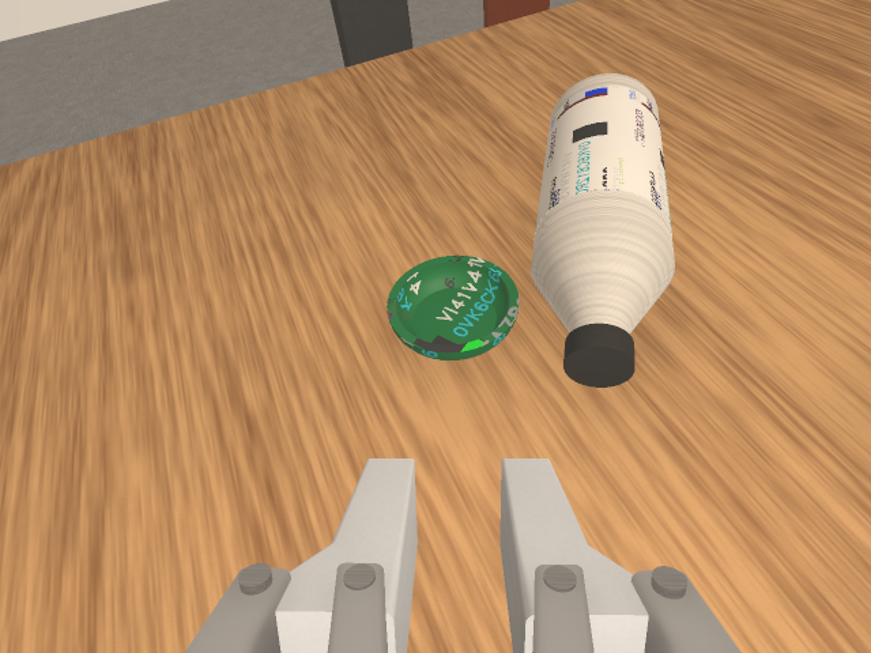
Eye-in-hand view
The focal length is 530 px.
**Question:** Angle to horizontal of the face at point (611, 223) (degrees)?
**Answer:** 28

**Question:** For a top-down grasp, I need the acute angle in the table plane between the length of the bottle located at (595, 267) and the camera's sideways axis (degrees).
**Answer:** 78

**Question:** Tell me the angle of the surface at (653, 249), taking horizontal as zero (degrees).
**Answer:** 50

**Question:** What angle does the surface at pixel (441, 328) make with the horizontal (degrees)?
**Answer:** 0

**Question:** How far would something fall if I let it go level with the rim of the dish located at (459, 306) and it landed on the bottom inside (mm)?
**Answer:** 15

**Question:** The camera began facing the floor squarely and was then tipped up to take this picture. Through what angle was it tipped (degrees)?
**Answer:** 41

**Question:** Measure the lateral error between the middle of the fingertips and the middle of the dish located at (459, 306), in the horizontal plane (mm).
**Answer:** 154

